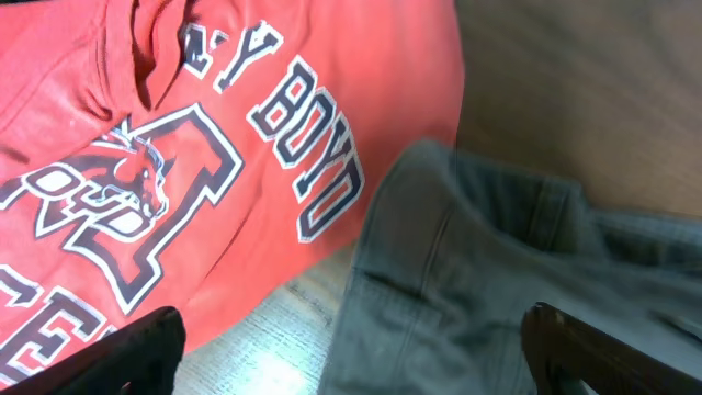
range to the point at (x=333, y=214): 0.193 m.
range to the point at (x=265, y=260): 0.198 m.
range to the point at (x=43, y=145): 0.187 m.
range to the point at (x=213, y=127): 0.194 m.
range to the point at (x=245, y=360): 0.201 m.
